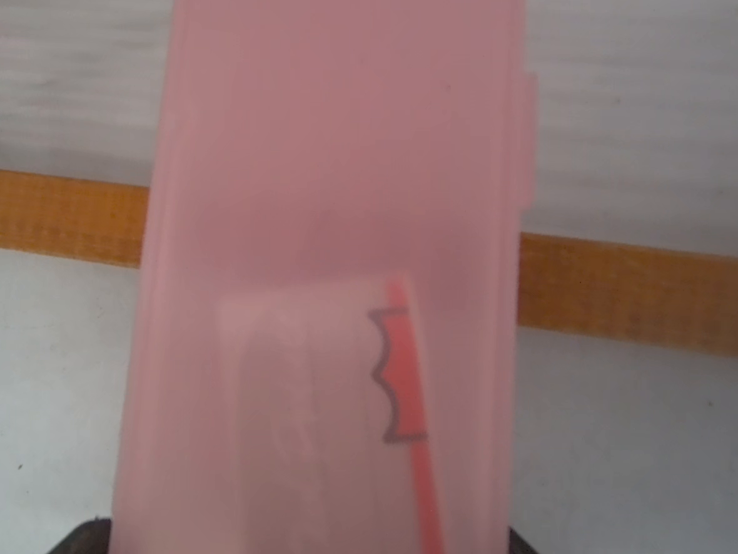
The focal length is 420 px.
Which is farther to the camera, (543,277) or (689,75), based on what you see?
(689,75)

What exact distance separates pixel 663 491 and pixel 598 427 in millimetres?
21

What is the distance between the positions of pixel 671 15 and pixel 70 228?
16.9cm

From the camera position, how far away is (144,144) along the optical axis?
0.409ft

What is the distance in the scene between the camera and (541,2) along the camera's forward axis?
0.426 ft

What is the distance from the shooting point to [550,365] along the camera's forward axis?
0.12m

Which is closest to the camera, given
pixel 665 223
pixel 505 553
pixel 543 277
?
pixel 505 553

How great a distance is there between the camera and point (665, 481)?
12.0 cm

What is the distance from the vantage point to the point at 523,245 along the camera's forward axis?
107 millimetres

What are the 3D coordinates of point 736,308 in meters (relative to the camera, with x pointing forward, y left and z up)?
(0.107, -0.079, -0.007)

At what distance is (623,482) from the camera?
4.69 inches

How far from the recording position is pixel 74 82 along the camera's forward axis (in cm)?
12.6

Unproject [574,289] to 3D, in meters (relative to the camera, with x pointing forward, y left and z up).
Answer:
(0.106, -0.046, -0.003)

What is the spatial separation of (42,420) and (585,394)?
157mm

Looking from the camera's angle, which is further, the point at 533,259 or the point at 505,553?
the point at 533,259

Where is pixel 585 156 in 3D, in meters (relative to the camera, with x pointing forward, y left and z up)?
(0.127, -0.056, 0.030)

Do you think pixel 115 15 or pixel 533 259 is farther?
pixel 115 15

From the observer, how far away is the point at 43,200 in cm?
10.3

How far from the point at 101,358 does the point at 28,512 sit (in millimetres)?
48

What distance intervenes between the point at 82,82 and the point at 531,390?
6.36 inches

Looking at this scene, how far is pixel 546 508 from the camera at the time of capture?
0.12 metres

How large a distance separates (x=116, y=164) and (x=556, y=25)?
0.436 feet

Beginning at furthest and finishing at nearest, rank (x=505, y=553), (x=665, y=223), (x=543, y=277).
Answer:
1. (x=665, y=223)
2. (x=543, y=277)
3. (x=505, y=553)
